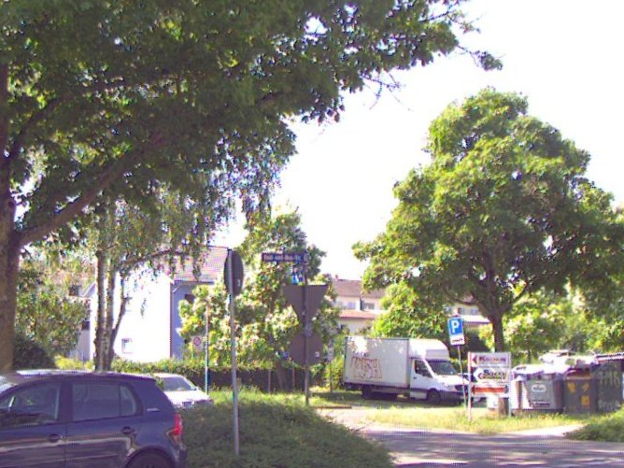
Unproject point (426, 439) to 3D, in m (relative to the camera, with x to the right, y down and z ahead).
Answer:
(2.27, 4.02, 19.17)

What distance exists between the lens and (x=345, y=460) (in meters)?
13.0

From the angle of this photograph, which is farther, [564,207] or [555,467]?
[564,207]

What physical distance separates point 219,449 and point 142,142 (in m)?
4.26

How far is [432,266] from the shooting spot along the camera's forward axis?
94.3 feet

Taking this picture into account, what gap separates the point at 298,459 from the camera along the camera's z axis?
1210cm

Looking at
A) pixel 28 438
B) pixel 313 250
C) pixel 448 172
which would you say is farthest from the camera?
pixel 313 250

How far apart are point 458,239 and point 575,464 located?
1505cm

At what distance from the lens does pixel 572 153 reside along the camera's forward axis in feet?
105

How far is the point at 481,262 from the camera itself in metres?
30.9

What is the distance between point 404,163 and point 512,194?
3.36 m

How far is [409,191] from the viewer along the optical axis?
97.7 ft

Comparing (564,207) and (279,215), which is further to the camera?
(279,215)

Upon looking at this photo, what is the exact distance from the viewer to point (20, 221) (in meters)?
12.8

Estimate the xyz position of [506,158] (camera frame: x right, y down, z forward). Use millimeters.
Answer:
(5329, -1975, 28157)

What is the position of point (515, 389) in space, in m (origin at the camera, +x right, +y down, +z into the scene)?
(7.16, 5.44, 34.86)

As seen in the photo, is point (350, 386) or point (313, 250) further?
point (350, 386)

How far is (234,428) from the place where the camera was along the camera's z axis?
12.9 meters

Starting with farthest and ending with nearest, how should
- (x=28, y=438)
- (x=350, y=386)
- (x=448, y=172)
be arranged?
1. (x=350, y=386)
2. (x=448, y=172)
3. (x=28, y=438)

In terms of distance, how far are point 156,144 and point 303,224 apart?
35.8 meters

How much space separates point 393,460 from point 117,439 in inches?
256

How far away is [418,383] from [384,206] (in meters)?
16.3

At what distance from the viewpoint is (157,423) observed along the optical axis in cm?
1030
